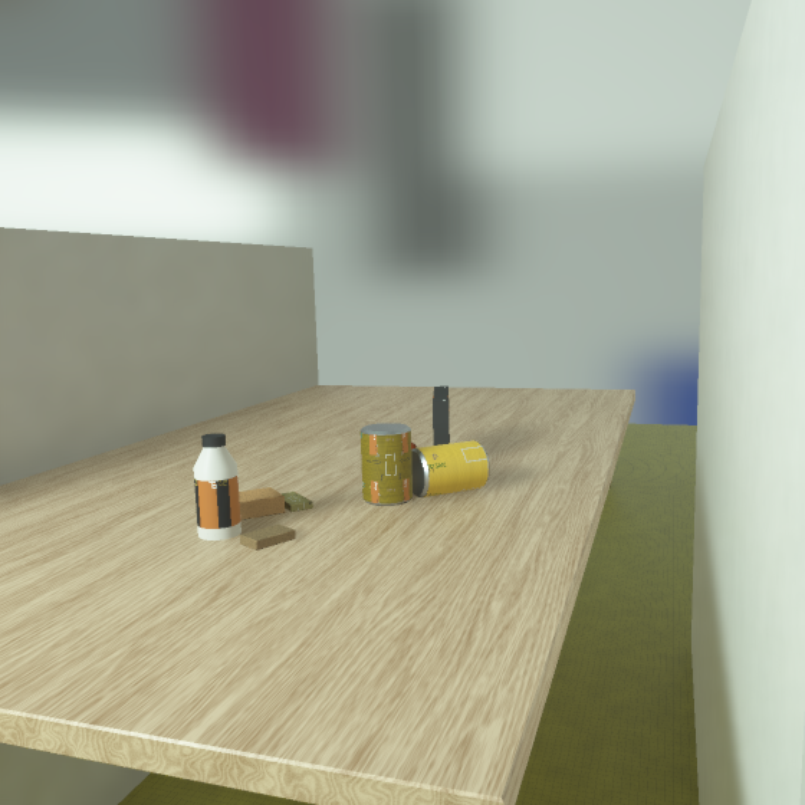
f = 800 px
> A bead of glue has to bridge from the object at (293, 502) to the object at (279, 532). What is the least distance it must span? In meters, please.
0.095 metres
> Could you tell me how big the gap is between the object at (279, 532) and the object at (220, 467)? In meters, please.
0.031 metres
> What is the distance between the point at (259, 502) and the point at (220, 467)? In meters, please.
0.122 metres
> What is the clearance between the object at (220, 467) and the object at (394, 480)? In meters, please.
0.195 metres
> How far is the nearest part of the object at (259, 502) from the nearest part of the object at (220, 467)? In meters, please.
0.032 metres
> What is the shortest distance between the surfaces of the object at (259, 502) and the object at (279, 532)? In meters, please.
0.085 metres
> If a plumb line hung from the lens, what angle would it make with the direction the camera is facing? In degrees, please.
81 deg
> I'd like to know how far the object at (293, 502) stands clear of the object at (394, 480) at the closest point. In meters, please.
0.075 metres
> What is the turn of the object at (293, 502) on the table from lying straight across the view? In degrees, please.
60 deg
